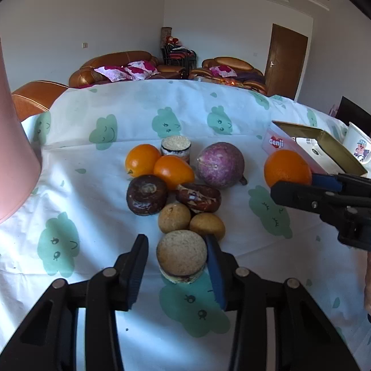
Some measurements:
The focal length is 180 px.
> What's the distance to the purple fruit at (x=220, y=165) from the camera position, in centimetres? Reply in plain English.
Relative to the camera, the purple fruit at (x=220, y=165) sits at a depth of 15.8 cm.
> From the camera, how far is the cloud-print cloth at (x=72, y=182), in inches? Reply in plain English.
The distance from the camera to the cloud-print cloth at (x=72, y=182) is 6.1 in.
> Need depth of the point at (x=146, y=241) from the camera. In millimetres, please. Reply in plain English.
The estimated depth of the point at (x=146, y=241) from the camera is 106 mm.
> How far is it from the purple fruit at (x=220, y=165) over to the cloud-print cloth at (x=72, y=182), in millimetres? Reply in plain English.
Between the purple fruit at (x=220, y=165) and the cloud-print cloth at (x=72, y=182), the distance is 152 mm.
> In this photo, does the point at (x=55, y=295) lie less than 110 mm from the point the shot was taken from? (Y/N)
Y
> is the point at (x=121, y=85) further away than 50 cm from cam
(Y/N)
N
